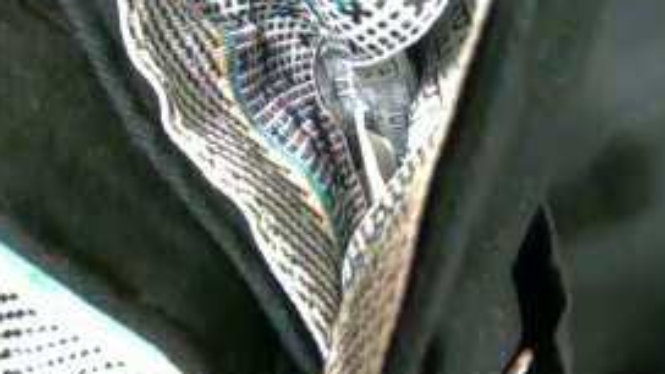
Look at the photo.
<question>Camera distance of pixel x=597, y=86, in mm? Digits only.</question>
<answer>294</answer>
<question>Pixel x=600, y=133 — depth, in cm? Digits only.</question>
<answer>29.5</answer>
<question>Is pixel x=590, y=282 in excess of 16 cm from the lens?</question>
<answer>Yes</answer>
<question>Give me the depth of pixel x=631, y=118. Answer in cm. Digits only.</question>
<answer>29.8</answer>
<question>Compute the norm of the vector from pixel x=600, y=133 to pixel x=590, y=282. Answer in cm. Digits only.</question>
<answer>5.6</answer>
